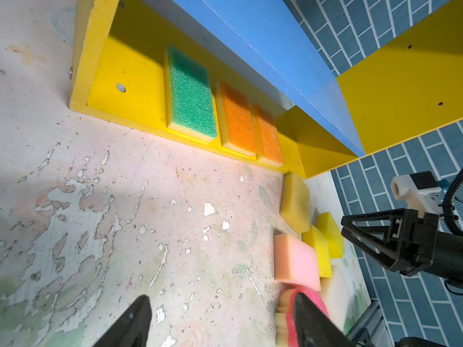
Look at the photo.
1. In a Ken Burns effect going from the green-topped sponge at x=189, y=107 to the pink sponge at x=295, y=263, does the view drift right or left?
right
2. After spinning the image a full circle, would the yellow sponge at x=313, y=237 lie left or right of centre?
right
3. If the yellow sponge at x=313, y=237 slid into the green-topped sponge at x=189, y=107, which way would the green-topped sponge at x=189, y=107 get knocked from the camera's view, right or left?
left
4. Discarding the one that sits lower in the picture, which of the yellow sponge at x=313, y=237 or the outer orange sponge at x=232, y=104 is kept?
the outer orange sponge
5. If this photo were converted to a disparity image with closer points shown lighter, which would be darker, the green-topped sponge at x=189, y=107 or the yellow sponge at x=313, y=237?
the yellow sponge
